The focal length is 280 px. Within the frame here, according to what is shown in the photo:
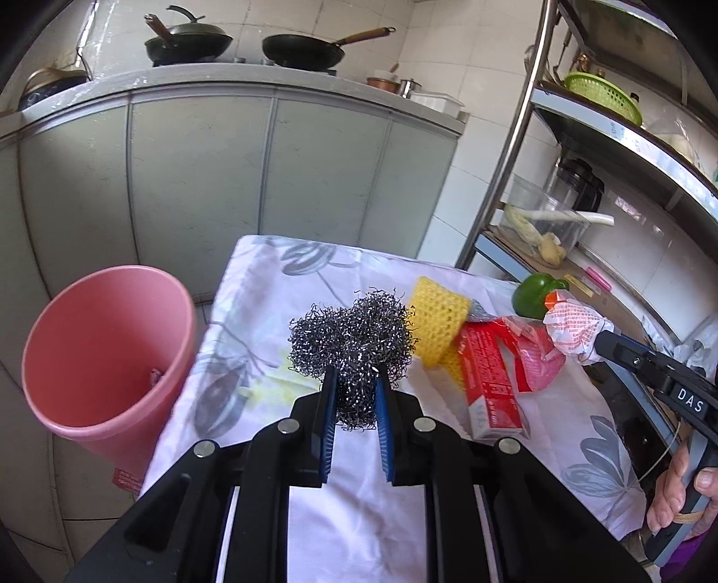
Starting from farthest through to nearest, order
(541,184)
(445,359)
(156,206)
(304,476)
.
(541,184) > (156,206) > (445,359) > (304,476)

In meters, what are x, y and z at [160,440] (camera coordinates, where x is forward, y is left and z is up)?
(0.144, 0.142, -0.098)

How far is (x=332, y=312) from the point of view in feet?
0.47

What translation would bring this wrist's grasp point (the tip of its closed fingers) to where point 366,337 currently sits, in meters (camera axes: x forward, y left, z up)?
(0.002, -0.005, 0.019)

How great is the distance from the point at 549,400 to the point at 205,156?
2.834ft

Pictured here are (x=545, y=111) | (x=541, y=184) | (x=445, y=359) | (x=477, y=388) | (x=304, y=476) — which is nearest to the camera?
(x=304, y=476)

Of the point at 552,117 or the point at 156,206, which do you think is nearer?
the point at 552,117

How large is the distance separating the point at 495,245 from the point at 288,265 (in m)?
0.47

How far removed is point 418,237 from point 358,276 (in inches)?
38.20

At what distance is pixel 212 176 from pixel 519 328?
0.76 meters

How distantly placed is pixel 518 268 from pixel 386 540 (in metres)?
0.57

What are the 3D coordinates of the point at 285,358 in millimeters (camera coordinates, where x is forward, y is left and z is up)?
(238, 64, -48)

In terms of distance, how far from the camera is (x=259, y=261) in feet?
1.06

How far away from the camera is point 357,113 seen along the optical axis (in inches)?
27.63

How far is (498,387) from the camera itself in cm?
22.6

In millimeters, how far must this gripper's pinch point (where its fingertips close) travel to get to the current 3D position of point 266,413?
105

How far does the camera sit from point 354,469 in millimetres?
174

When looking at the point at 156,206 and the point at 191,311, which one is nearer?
the point at 191,311

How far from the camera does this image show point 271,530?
0.04m

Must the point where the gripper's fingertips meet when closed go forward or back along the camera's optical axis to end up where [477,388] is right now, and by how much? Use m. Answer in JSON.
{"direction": "forward", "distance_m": 0.097}

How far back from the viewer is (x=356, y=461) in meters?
0.18

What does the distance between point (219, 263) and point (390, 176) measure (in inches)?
26.40

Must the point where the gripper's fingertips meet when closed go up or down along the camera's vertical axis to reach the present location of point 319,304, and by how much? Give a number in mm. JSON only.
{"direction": "up", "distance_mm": 35}

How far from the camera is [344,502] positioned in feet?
0.50

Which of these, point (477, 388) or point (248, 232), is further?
point (248, 232)

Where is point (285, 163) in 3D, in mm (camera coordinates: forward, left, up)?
(708, 208, 409)

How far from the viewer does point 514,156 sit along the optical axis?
47.8 centimetres
